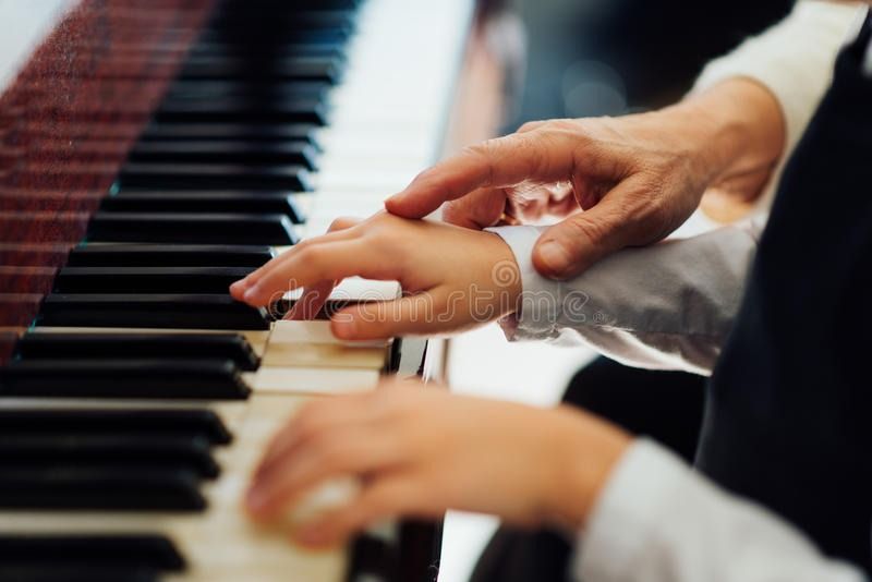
the white piano key @ 311,380 → the spot at 695,341 length: 18.3 centimeters
the black piano key @ 137,348 depth estimate: 47.4 centimeters
the white piano key @ 311,380 depth (from camera): 47.3 centimeters
the black piano key @ 137,348 / the spot at 58,441 distance: 5.6 centimeters
sensor-to-spot at 695,341 distance: 55.5 centimeters
closer to viewer the spot at 113,110 vs the spot at 403,468: The spot at 403,468
